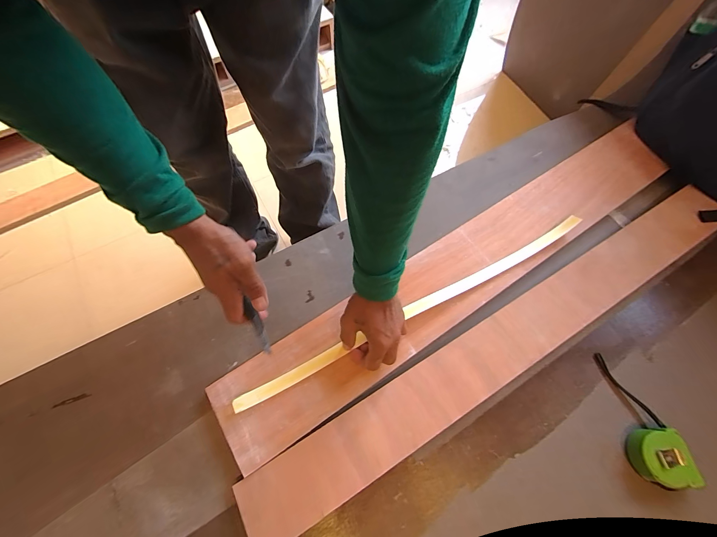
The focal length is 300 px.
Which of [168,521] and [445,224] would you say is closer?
[168,521]

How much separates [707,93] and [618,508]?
41.52 inches

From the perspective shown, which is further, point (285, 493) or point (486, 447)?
point (486, 447)

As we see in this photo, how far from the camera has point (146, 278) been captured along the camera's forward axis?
991 millimetres

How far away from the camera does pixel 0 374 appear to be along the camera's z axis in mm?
823

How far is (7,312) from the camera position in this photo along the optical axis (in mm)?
883

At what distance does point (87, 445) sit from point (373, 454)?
0.441 metres

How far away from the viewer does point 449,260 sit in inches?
22.82

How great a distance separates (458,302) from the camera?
53.8 cm

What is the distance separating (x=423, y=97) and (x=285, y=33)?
0.984ft

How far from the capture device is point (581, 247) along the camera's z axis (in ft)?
1.955

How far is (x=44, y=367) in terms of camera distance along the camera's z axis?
495mm

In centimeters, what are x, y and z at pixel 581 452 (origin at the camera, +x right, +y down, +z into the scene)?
(34.1, 28.2, 46.1)

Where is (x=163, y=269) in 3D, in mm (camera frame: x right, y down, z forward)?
(-660, 2, 1018)

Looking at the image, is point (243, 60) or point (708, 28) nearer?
point (243, 60)

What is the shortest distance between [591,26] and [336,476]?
146.0 centimetres

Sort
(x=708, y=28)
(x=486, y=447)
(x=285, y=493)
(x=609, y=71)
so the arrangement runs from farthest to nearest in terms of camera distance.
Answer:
(x=609, y=71) → (x=708, y=28) → (x=486, y=447) → (x=285, y=493)

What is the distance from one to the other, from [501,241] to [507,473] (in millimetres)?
394

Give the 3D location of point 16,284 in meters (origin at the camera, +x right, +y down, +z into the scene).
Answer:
(-1.040, 0.050, 0.917)

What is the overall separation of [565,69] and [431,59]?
1246mm

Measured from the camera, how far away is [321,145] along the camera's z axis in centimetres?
61.4

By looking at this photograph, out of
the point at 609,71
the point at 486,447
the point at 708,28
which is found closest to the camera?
the point at 486,447

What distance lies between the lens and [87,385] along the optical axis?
1.633ft
